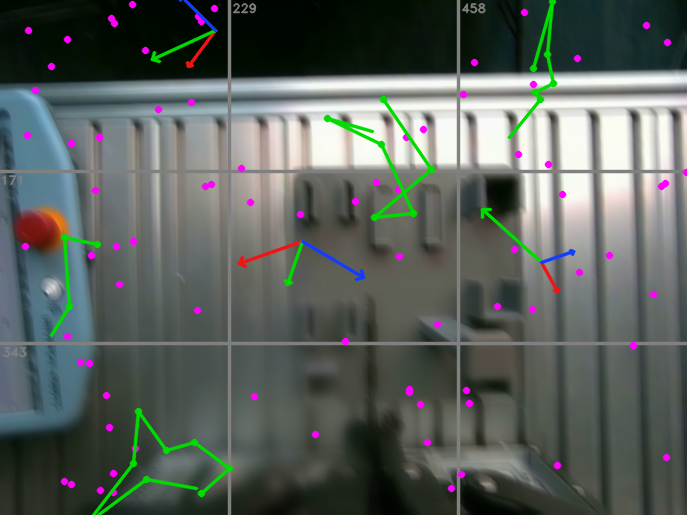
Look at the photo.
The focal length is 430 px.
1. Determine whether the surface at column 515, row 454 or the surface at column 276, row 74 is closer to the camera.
the surface at column 515, row 454
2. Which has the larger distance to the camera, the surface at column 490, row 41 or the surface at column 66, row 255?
the surface at column 490, row 41
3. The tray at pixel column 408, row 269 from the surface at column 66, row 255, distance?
29.9 cm
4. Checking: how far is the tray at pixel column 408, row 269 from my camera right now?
39.5 cm
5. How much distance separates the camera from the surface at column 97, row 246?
39.9 cm
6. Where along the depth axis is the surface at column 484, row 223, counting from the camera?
39.7 cm
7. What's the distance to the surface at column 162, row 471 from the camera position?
35.8 cm
